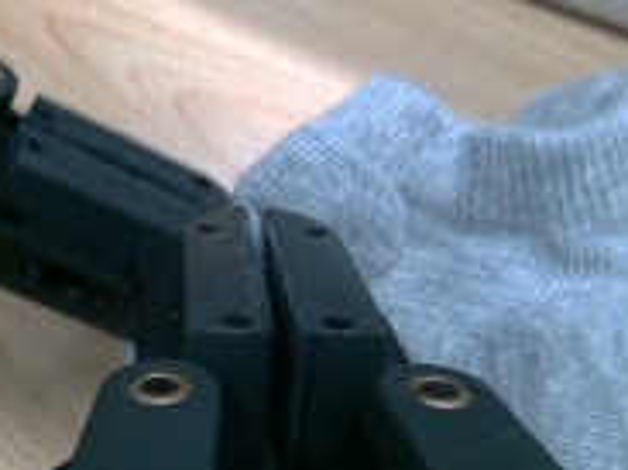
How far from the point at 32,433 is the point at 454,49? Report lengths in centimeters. 12.3 centimeters
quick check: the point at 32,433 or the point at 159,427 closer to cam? the point at 159,427
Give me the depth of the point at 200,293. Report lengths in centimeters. 7.8 centimeters
